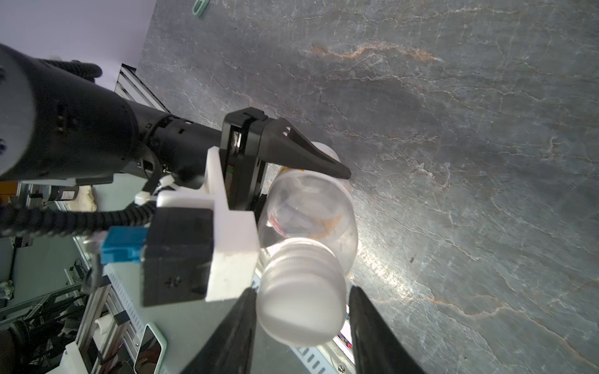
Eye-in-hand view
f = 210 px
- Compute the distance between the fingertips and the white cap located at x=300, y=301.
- 0.009 metres
